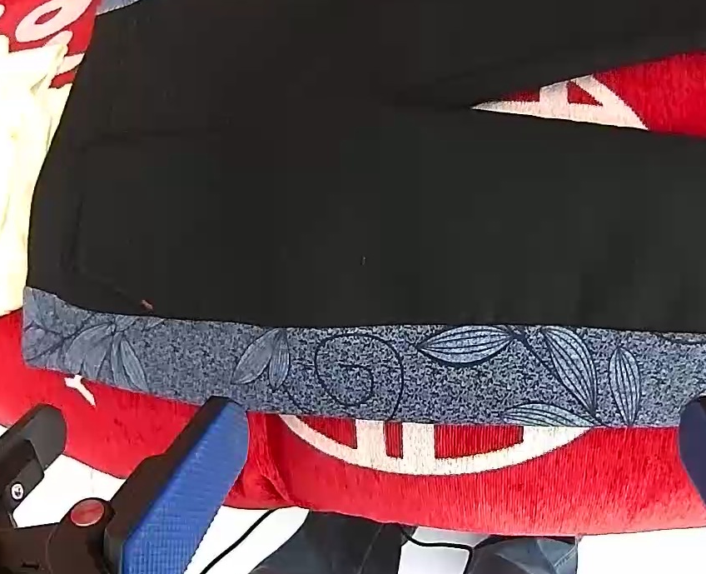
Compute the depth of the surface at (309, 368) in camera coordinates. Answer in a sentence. The surface at (309, 368) sits 0.294 metres from the camera.
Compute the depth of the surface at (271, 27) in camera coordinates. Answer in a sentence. The surface at (271, 27) sits 0.351 metres from the camera.
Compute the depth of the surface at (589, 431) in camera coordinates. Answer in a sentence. The surface at (589, 431) sits 0.264 metres from the camera.
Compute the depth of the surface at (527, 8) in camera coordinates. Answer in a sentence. The surface at (527, 8) sits 0.293 metres from the camera.
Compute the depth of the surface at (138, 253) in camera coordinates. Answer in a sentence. The surface at (138, 253) sits 0.334 metres from the camera.
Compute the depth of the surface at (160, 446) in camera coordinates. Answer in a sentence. The surface at (160, 446) sits 0.361 metres from the camera.
